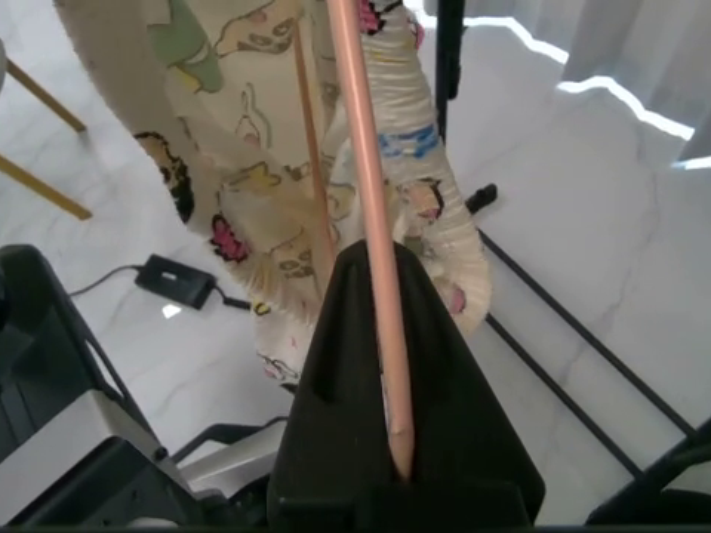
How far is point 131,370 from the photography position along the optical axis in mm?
1187

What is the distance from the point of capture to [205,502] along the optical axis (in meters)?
0.42

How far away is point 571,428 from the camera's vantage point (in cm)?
102.1

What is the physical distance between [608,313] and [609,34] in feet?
2.57

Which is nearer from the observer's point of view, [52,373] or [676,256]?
[52,373]

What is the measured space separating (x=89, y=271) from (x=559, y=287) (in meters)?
1.28

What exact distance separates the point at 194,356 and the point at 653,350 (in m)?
1.07

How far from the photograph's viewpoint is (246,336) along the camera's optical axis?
3.922 ft

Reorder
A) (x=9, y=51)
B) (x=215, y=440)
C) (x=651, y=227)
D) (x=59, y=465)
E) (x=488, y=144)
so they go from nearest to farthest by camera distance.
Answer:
(x=59, y=465) < (x=215, y=440) < (x=651, y=227) < (x=488, y=144) < (x=9, y=51)

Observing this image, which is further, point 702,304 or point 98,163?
point 98,163

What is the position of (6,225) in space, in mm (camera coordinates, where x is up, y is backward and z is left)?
(132, -1479, 1133)

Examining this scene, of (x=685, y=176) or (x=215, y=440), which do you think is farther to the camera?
(x=685, y=176)

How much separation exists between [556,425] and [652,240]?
531 mm

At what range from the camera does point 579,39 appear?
1362mm

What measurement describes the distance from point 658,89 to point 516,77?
1.268 feet

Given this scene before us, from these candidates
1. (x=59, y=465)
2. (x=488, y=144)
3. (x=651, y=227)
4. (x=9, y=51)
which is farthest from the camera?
(x=9, y=51)

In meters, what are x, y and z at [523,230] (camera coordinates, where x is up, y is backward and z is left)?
(0.094, -1.256, -0.435)

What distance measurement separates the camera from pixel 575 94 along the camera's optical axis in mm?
1441

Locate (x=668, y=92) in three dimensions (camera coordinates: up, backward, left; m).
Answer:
(0.464, -1.295, -0.834)

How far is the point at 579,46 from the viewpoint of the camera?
4.522 feet

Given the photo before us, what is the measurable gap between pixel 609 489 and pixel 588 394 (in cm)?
18.8

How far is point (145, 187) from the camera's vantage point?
1.46 metres

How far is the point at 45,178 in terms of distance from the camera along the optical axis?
1550 millimetres
